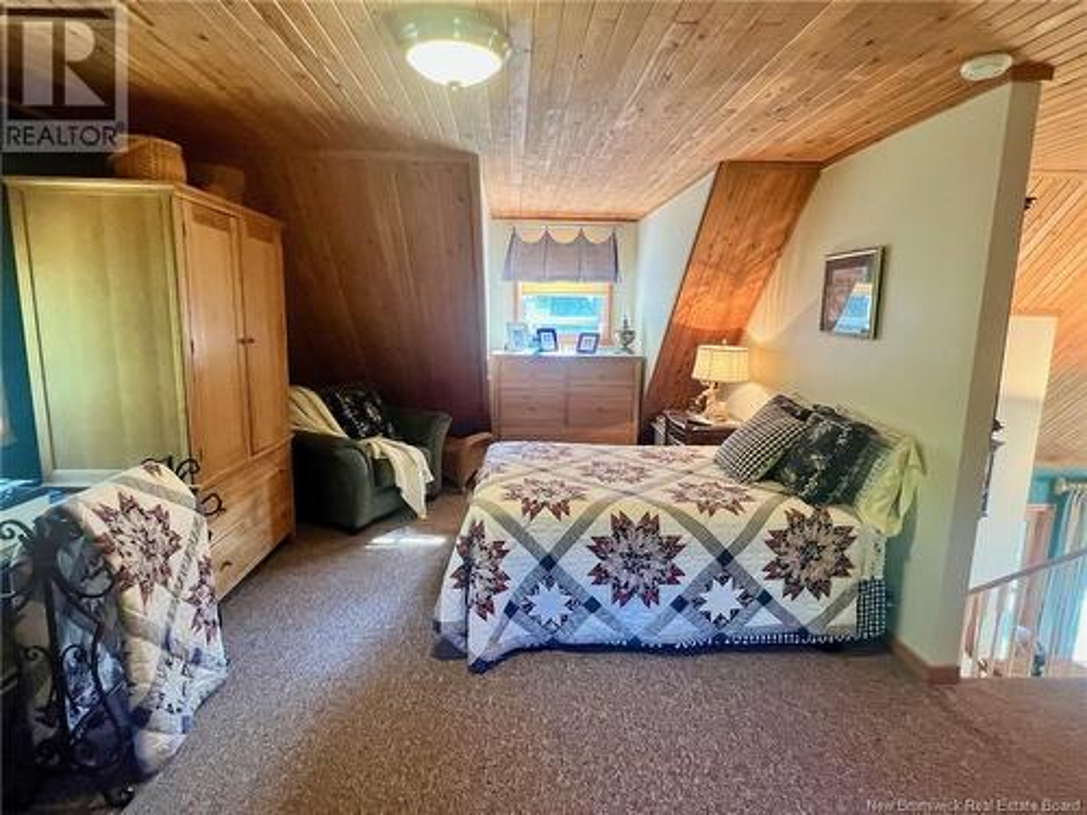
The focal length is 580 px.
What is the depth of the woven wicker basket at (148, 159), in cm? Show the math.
Endpoints: (110, 156), (186, 164)
True span ≈ 28.4 cm
Span in the image = sqrt((186 - 110)^2 + (164 - 156)^2) = 76 px
Depth = focal length * true span / span in the image = 580 * 28.4 / 76 = 216.7 cm
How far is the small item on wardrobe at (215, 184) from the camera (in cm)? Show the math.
Endpoints: (189, 167), (246, 189)
True span ≈ 27.6 cm
Span in the image = sqrt((246 - 189)^2 + (189 - 167)^2) = 61 px
Depth = focal length * true span / span in the image = 580 * 27.6 / 61 = 262.4 cm
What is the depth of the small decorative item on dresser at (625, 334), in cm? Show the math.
Endpoints: (625, 315), (625, 354)
True span ≈ 37.3 cm
Span in the image = 354 - 315 = 39 px
Depth = focal length * true span / span in the image = 580 * 37.3 / 39 = 554.7 cm
